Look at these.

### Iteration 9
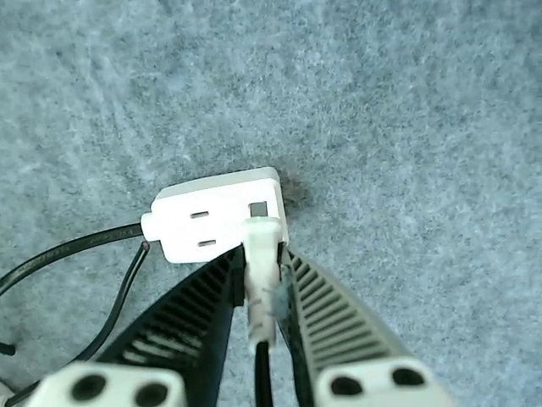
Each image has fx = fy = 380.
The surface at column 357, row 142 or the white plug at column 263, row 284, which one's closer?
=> the white plug at column 263, row 284
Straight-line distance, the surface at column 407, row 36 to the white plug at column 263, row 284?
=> approx. 4.2 inches
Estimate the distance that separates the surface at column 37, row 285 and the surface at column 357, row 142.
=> approx. 7.0 inches

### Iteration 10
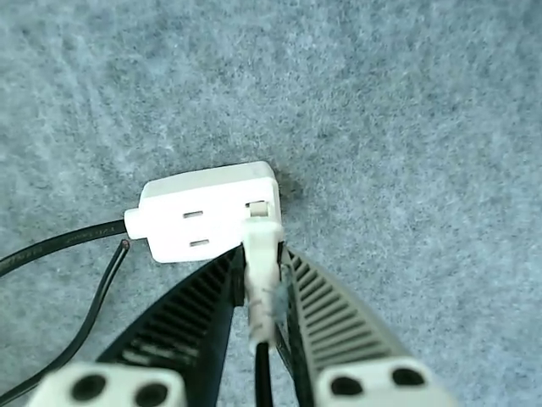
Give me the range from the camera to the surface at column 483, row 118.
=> approx. 6.0 inches
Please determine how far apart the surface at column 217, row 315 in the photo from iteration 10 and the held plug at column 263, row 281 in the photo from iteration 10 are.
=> approx. 1.1 inches
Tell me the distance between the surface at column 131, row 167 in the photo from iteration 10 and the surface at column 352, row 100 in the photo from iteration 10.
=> approx. 3.5 inches
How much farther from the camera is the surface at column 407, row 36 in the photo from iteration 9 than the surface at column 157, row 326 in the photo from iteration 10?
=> 2.1 inches
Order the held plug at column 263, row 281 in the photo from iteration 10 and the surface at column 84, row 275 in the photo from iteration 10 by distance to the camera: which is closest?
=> the held plug at column 263, row 281 in the photo from iteration 10
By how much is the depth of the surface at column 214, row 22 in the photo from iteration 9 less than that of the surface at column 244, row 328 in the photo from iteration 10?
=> 1.6 inches
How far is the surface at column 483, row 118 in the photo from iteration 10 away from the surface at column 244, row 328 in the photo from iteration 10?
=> approx. 5.6 inches
